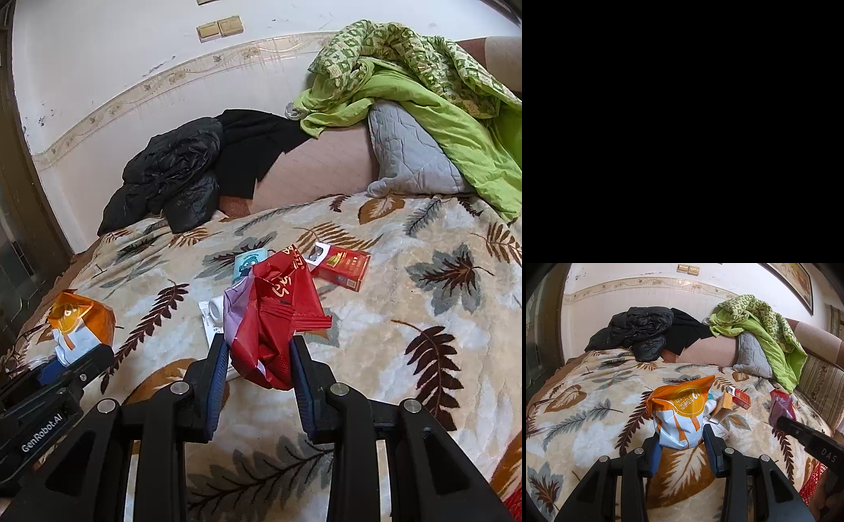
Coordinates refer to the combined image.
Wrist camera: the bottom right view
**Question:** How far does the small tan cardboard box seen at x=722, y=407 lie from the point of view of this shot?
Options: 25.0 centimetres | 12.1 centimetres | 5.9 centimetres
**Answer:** 25.0 centimetres

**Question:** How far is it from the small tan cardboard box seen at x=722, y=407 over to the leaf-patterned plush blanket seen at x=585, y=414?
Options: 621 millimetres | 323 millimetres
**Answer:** 323 millimetres

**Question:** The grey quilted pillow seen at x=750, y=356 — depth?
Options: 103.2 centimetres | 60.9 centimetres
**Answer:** 60.9 centimetres

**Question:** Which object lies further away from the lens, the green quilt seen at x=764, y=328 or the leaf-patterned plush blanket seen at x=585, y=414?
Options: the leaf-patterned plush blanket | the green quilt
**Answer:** the green quilt

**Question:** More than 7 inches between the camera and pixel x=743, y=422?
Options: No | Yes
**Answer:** Yes

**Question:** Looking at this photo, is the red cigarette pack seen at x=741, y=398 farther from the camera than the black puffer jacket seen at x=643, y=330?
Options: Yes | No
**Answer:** No

